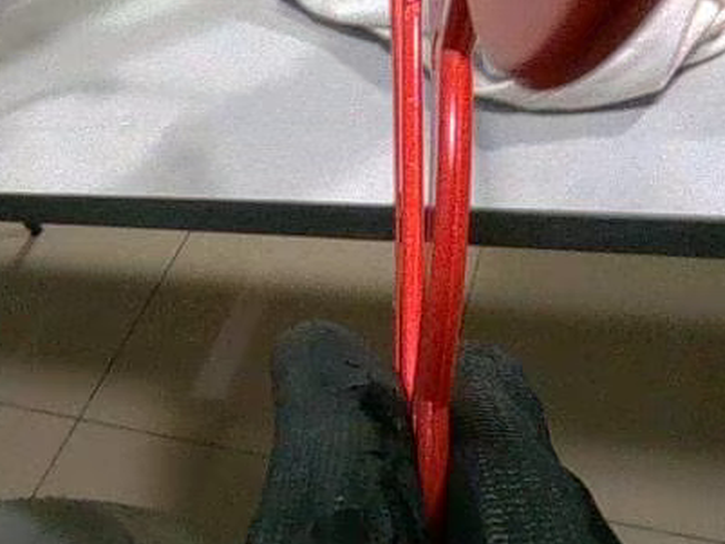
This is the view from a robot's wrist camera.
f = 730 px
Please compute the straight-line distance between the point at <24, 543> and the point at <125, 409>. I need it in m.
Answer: approximately 0.844 m
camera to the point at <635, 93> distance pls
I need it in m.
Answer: approximately 0.234 m
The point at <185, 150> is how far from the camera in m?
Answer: approximately 0.278 m
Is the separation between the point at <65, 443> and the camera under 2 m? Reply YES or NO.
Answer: YES
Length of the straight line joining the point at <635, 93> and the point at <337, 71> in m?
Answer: approximately 0.113 m
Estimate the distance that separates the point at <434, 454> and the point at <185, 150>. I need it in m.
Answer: approximately 0.230 m
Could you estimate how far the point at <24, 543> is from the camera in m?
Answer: approximately 0.345 m
